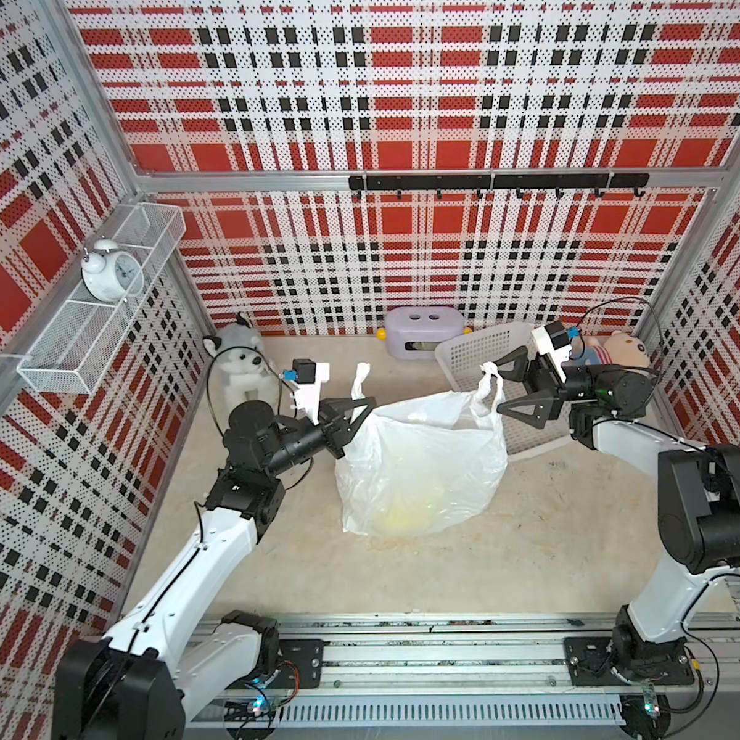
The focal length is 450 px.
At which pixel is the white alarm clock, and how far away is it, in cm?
(109, 274), 70.9 cm
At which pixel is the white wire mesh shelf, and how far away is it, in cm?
(115, 283), 71.2 cm
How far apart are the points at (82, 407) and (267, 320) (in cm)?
53.3
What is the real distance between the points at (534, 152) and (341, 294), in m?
0.56
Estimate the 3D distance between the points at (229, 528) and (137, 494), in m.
0.54
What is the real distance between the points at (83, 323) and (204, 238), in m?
0.38
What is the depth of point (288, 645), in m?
0.76
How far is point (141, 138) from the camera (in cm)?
86.2
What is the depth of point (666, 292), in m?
1.12
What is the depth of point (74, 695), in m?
0.39
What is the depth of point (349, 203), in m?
0.97
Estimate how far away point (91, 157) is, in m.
0.81
